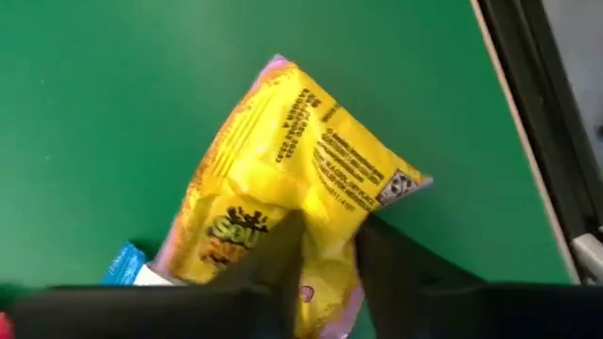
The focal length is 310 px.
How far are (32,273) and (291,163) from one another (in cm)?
10.1

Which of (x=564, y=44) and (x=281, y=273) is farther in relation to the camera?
(x=564, y=44)

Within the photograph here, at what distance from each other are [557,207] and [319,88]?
106 mm

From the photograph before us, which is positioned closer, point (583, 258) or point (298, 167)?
point (298, 167)

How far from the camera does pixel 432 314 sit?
0.179 feet

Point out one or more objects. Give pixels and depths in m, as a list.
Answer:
- yellow packet (282, 188): 0.094 m

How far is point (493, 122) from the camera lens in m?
0.11

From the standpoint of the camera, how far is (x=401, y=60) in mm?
109

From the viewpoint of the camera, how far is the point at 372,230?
8.8cm

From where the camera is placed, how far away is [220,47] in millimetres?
105

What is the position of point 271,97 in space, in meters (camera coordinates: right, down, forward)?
(-0.010, -0.023, 0.093)

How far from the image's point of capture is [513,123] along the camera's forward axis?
0.372ft

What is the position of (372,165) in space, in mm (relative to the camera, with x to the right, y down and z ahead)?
(21, -2, 94)

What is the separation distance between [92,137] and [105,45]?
0.03 meters

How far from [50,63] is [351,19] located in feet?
0.34

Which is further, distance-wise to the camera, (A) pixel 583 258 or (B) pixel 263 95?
(A) pixel 583 258

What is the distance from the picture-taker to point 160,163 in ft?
0.35

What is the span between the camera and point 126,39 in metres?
0.10
